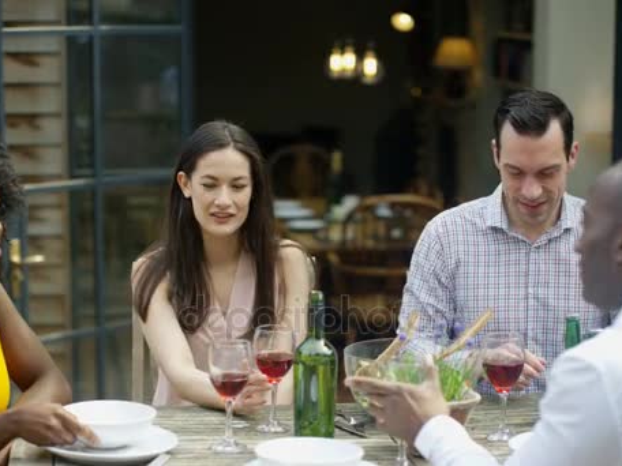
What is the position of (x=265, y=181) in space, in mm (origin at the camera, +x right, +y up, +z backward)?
(-106, 118, -4833)

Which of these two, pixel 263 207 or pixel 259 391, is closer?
pixel 259 391

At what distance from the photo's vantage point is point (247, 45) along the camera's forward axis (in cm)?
1768

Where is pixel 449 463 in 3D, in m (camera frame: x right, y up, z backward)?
(0.21, -0.34, -3.10)

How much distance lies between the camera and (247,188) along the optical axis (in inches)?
186

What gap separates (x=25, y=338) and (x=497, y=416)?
3.18 feet

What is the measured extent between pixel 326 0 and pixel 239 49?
846 mm

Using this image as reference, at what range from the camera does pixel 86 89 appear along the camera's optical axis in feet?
22.3

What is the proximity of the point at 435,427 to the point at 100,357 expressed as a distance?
387 cm

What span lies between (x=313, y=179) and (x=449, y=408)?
404 inches

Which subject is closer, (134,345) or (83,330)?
(134,345)

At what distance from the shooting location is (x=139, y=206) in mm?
7134

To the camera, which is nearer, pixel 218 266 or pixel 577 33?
pixel 218 266

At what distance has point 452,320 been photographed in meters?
4.81

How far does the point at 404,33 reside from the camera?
17.3 metres

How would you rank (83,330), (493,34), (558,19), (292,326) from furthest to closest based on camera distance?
(493,34) → (558,19) → (83,330) → (292,326)

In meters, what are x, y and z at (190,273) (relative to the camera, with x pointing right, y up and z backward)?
(-0.27, -0.09, -4.72)

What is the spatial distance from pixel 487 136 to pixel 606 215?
10.4 meters

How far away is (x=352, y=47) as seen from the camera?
48.0ft

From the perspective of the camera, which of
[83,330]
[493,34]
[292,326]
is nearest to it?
[292,326]

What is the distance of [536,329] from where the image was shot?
4738mm

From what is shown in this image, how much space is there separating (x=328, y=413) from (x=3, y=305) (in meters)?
0.78

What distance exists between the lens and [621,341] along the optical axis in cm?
277
